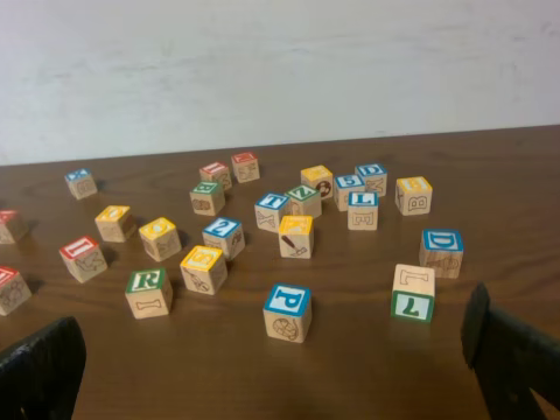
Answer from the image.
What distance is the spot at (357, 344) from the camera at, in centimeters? 28.6 centimeters.
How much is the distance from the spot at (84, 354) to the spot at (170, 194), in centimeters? 43.2 centimeters.
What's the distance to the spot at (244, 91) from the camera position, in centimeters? 57.7 centimeters.
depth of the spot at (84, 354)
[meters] 0.094 meters.
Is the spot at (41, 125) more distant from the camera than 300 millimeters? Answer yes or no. Yes.
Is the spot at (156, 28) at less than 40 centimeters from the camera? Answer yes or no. No.
